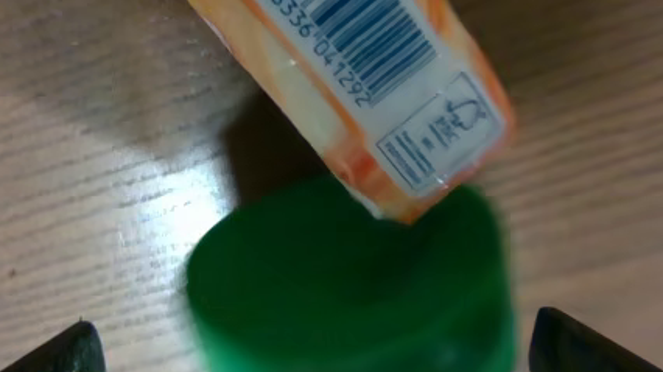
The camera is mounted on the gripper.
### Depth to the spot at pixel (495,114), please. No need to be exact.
Measured from the camera, the spot at pixel (495,114) is 7 cm away.

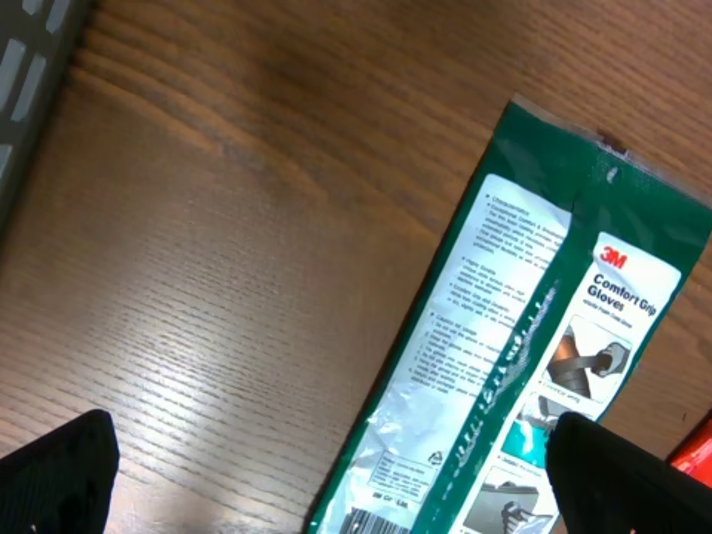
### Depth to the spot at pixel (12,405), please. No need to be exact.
Measured from the camera, the spot at pixel (12,405) is 24 cm away.

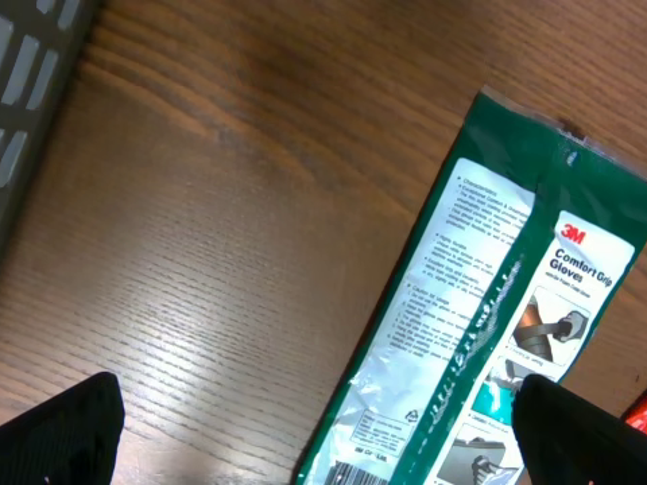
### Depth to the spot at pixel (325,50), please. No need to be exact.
Measured from the camera, the spot at pixel (325,50) is 24 cm away.

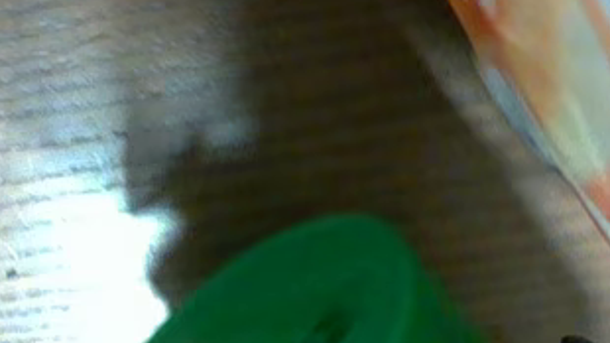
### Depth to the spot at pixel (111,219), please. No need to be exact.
Measured from the camera, the spot at pixel (111,219) is 12 cm away.

